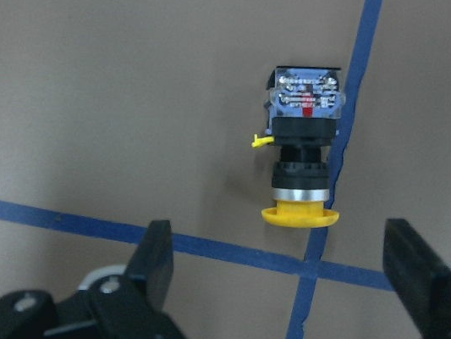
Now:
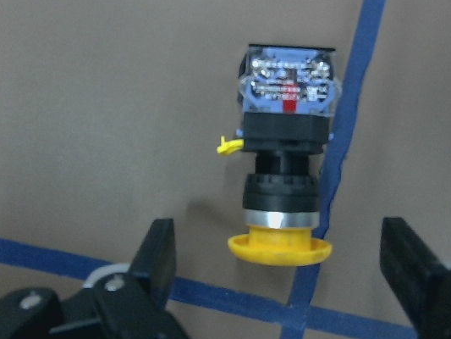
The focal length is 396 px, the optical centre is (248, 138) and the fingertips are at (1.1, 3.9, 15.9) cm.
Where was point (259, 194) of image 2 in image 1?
[285, 177]
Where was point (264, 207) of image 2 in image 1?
[289, 186]
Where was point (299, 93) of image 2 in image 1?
[314, 102]
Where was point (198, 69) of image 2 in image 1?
[233, 81]
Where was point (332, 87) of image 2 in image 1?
[338, 97]
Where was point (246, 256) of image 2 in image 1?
[277, 222]
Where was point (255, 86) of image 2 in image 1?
[281, 97]
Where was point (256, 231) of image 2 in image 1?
[283, 204]
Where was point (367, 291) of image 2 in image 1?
[365, 247]
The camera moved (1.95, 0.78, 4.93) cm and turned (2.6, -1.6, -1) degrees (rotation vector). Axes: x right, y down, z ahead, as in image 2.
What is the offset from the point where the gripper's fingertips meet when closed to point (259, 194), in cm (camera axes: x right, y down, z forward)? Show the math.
In image 1: (285, 177)
Lens distortion: small
With the camera's turn undone = (285, 177) rotated by (-2.6, 1.6, 1) degrees = (296, 196)
Shift in x = 296 - 259 = 37 px
Pixels from centre = 296 - 248 = 48 px
Depth = (focal length · move right - pixels from centre · move ahead) / shift = (396 · 1.95 - 48 · 4.93) / 37 = (772.2 - 236.64) / 37 = 535.56 / 37 = 14.5 cm
Right of the camera = (x - centre x) · depth / focal length = (259 - 248) · 14.5 / 396 = 0.4 cm
Down from the camera = (y - centre y) · depth / focal length = (194 - 138) · 14.5 / 396 = 2.1 cm
From the fingertips = (right, down, depth) - fingertips = (0.4, 2.1, 14.5) - (1.1, 3.9, 15.9) = (-0.7, -1.8, -1.4) cm
Between the fingers? no
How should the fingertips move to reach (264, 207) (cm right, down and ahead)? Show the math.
In image 1: (289, 186)
Lens distortion: small
With the camera's turn undone = (289, 186) rotated by (-2.6, 1.6, 1) degrees = (300, 205)
Shift in x = 300 - 264 = 36 px
Pixels from centre = 300 - 248 = 52 px
Depth = (focal length · move right - pixels from centre · move ahead) / shift = (396 · 1.95 - 52 · 4.93) / 36 = (772.2 - 256.36) / 36 = 515.84 / 36 = 14.3 cm
Right of the camera = (x - centre x) · depth / focal length = (264 - 248) · 14.3 / 396 = 0.6 cm
Down from the camera = (y - centre y) · depth / focal length = (207 - 138) · 14.3 / 396 = 2.5 cm
From the fingertips = (right, down, depth) - fingertips = (0.6, 2.5, 14.3) - (1.1, 3.9, 15.9) = (-0.5, -1.4, -1.6) cm
Between the fingers? maybe
